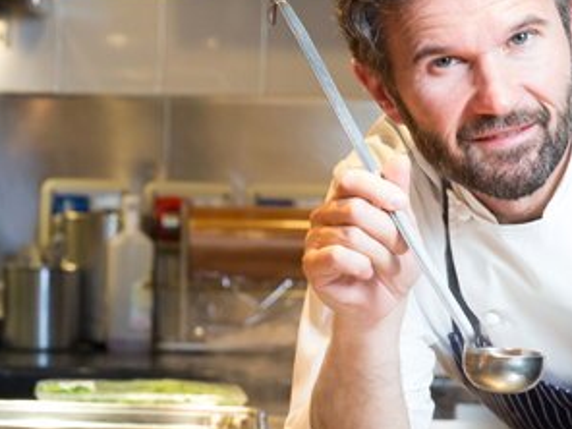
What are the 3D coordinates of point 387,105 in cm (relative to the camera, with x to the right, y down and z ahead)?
(11, -12, 172)

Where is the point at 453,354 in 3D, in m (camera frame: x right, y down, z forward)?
(0.18, 0.15, 1.76)

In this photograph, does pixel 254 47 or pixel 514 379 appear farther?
pixel 254 47

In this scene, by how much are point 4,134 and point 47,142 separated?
0.11 meters

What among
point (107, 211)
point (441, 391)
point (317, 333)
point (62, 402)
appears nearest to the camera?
point (317, 333)

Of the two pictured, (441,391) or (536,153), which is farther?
(441,391)

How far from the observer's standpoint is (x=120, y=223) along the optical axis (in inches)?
152

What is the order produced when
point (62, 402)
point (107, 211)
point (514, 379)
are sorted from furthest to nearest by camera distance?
point (107, 211)
point (62, 402)
point (514, 379)

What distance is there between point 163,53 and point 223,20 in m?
0.17

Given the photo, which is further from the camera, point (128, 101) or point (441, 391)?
point (128, 101)

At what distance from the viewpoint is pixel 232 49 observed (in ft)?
13.5

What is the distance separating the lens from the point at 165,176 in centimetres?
410

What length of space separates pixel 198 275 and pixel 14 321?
0.45 meters

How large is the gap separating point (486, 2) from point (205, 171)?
2.61 metres

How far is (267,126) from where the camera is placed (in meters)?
4.09

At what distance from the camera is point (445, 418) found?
10.5 ft

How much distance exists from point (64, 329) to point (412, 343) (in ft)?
6.66

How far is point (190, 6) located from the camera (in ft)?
13.5

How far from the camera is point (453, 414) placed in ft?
10.5

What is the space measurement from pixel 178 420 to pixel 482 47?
80cm

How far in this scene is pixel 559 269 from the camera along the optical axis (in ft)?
5.51

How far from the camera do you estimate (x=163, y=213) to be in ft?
12.5

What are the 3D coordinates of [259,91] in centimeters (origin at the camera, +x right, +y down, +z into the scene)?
(-7, -31, 412)
